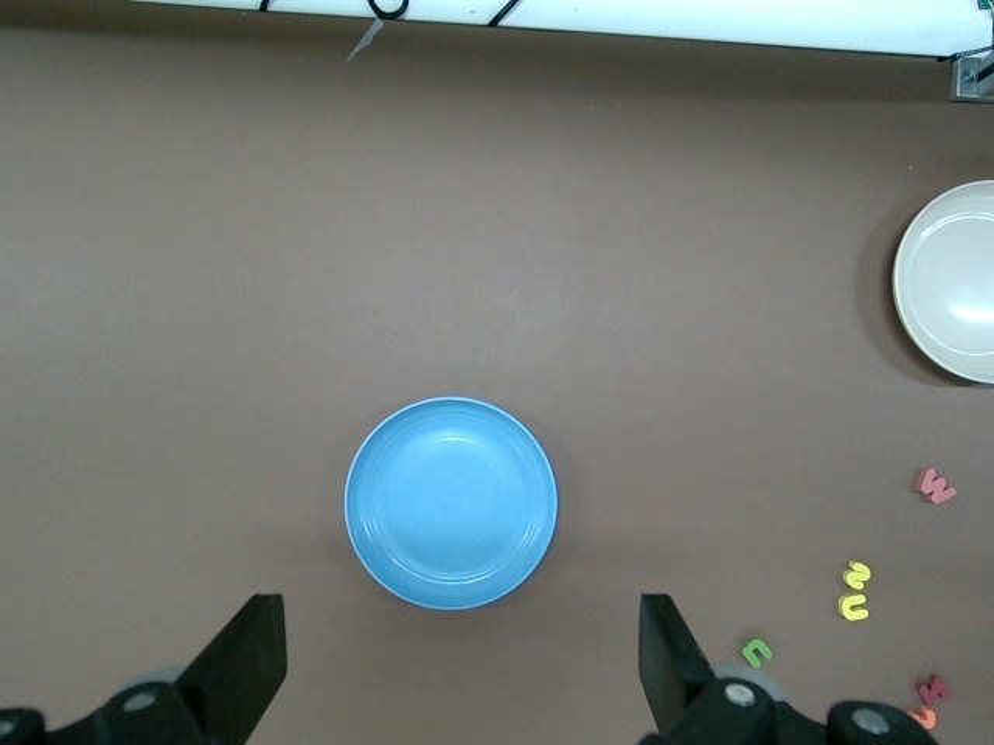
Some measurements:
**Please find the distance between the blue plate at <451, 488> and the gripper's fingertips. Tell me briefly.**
The blue plate at <451, 488> sits 0.417 metres from the gripper's fingertips.

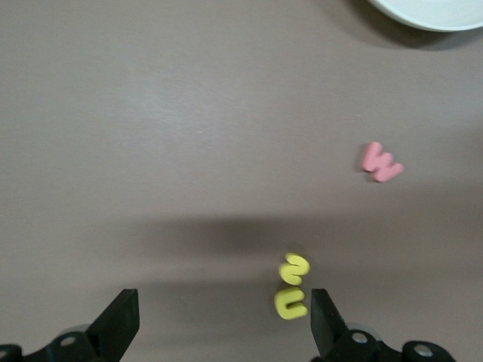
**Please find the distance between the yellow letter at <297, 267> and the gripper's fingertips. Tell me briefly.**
The yellow letter at <297, 267> sits 0.098 metres from the gripper's fingertips.

